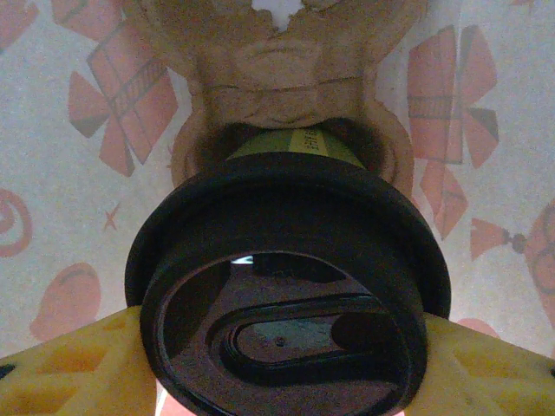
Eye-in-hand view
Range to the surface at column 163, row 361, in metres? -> Close to 0.081 m.
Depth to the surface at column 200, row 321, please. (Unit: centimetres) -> Estimated at 7.7 cm.
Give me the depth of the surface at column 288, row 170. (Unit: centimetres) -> I'd say 7.4 cm.
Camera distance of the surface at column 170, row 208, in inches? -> Roughly 3.0 in from the viewpoint.
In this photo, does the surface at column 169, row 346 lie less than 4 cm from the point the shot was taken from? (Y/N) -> N
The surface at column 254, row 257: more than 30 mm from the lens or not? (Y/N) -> Y
